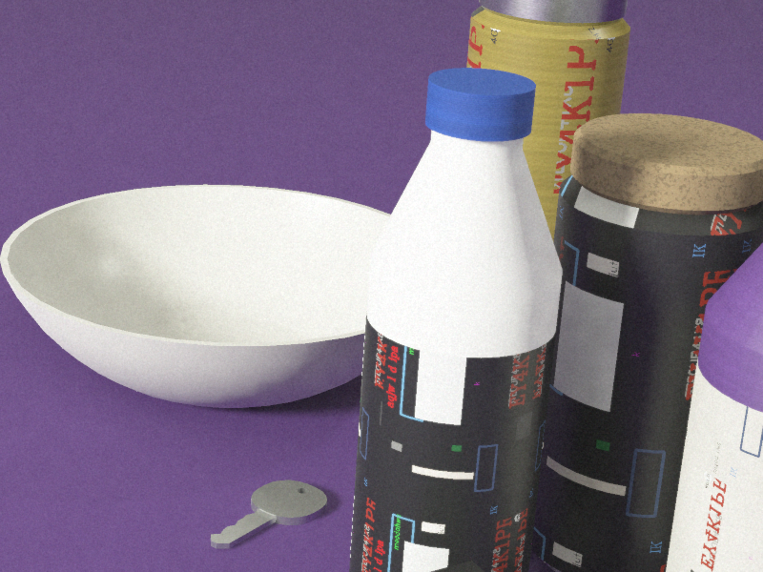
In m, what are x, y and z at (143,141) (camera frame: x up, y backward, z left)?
(0.088, -0.981, 0.145)

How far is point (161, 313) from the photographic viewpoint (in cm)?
72.0

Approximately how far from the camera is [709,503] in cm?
46.3

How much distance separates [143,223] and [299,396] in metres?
0.15

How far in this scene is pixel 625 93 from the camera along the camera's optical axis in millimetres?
1167

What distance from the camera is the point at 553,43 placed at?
725 mm

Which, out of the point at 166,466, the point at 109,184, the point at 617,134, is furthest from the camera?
the point at 109,184

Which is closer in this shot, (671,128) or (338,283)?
(671,128)

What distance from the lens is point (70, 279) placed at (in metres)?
0.70

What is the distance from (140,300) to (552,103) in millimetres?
208

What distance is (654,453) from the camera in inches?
20.05

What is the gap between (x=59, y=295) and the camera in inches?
26.99

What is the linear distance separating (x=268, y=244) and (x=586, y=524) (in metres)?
0.27

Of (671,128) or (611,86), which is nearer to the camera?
(671,128)

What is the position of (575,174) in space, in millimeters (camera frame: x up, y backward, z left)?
(35, -504, -61)

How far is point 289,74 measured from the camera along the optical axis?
1.16 m

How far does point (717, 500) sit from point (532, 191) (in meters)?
0.10

